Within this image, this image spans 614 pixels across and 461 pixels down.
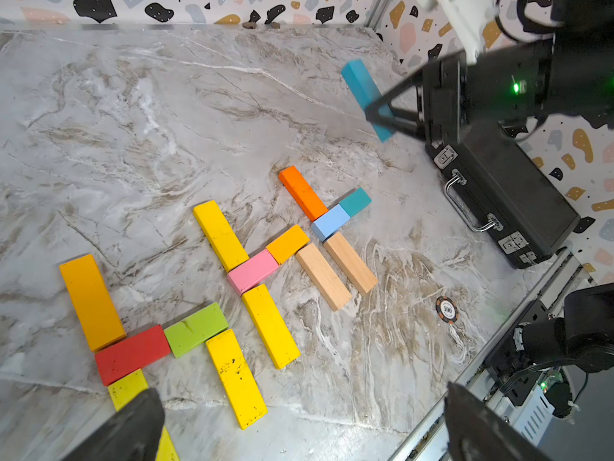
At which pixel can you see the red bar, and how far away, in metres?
[132, 353], 0.269 metres

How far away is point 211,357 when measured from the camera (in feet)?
0.967

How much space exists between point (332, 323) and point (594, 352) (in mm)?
324

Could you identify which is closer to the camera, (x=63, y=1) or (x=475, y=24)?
(x=475, y=24)

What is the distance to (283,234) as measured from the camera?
390 millimetres

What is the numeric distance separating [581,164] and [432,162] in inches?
11.37

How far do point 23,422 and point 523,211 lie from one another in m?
0.720

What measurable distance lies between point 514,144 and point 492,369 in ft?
1.510

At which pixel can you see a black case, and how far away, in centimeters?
[517, 202], 53.1 centimeters

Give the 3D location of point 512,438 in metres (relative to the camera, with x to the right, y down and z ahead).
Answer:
(0.050, 0.047, 0.068)

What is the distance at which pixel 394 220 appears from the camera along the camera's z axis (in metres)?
0.499

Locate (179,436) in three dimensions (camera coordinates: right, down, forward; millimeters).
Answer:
(-122, 184, 263)

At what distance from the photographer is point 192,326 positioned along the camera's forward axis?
0.986 feet

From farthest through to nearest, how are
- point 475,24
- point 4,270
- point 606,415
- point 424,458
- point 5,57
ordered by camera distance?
point 606,415, point 5,57, point 424,458, point 4,270, point 475,24

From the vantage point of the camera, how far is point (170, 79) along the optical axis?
0.464m

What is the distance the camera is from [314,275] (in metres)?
0.381

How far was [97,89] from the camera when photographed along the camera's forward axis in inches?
16.00

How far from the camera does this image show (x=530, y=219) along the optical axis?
522 millimetres

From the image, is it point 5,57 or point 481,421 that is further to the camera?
point 5,57
